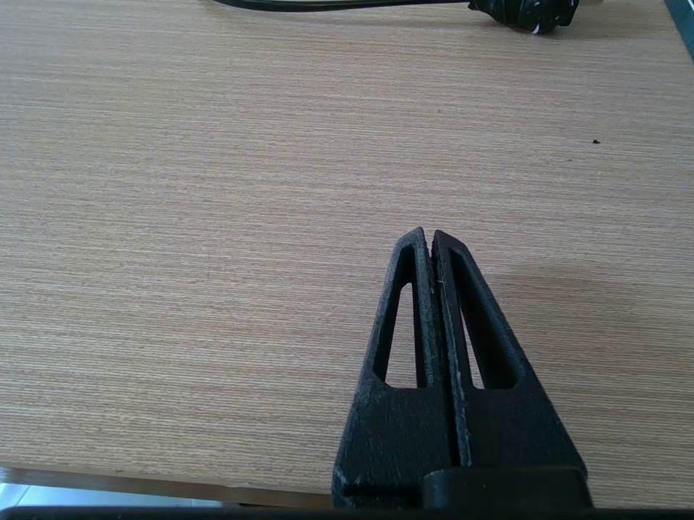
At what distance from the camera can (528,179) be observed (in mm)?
176

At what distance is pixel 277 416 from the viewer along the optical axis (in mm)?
134

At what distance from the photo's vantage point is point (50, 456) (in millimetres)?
135

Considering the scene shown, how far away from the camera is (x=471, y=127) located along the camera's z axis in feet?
0.64

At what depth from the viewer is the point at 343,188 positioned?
18.0 centimetres

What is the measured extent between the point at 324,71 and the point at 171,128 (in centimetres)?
7.4

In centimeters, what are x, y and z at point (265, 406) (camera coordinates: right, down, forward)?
(-2.3, 4.2, 13.6)

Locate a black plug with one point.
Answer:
(525, 9)

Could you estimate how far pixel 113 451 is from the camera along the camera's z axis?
0.13 m

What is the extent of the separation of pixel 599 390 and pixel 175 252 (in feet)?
0.48

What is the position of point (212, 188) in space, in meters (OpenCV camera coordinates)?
(-0.051, -0.027, 0.185)

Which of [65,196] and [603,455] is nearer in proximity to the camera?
[603,455]

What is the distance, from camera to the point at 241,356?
0.14m

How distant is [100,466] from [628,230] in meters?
0.18

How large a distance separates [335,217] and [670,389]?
122mm

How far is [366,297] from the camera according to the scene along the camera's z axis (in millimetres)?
151

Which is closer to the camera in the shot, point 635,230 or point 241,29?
point 635,230
